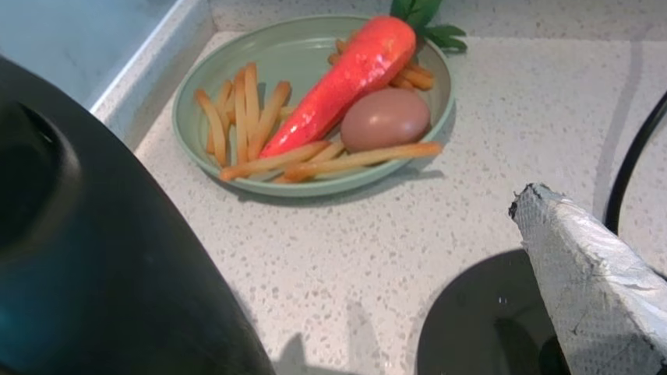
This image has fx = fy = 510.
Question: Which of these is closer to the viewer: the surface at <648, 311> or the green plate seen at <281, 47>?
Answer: the surface at <648, 311>

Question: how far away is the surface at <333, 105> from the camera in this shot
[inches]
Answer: The camera is 13.5 in from the surface at <333, 105>.

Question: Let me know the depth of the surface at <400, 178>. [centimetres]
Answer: The depth is 32.9 cm.

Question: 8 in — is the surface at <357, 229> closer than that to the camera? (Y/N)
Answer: N

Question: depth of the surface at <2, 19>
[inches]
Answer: Estimated at 10.6 in.

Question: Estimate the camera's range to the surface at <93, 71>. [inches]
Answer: Roughly 13.7 in from the viewpoint.

